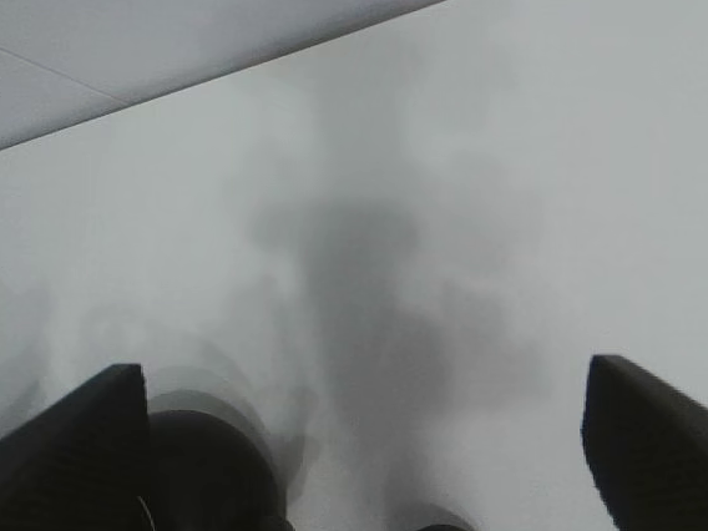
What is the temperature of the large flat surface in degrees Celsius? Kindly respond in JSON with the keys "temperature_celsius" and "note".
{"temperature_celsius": null, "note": "The temperature of the surface cannot be determined from a photo."}
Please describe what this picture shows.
The picture shows a plain, pale surface with soft, overlapping shadows across it, a dark rounded object at the lower left, and dark gripper fingers at the left and right edges.
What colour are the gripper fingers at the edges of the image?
The gripper fingers are black.
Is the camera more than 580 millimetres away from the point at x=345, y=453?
no
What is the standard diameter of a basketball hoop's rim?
The standard inner diameter of a basketball hoop's rim is 18 inches, or about 46 centimetres.
